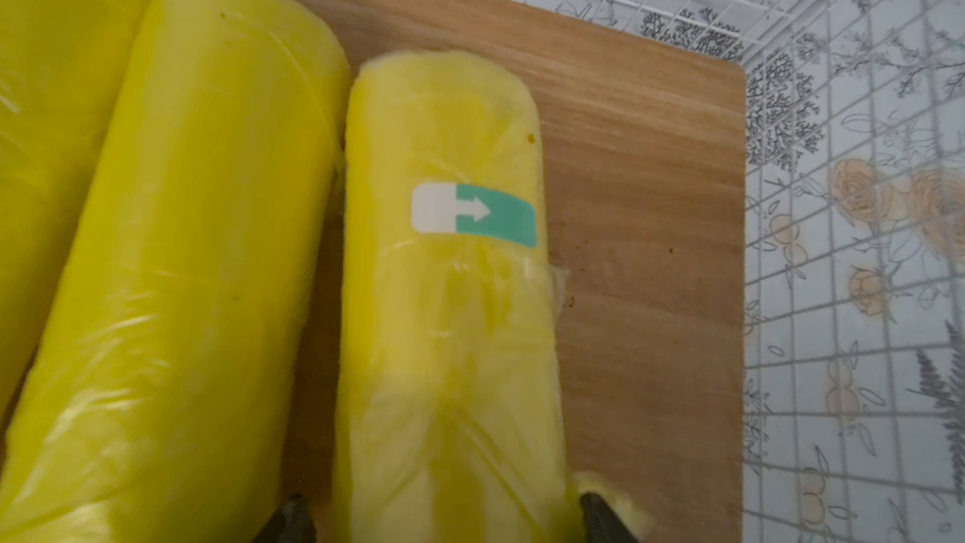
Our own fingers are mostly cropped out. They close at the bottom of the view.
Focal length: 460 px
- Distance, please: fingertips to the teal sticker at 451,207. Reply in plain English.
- It measures 60 millimetres.
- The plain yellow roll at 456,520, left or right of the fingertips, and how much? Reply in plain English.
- It's 2 millimetres to the right.
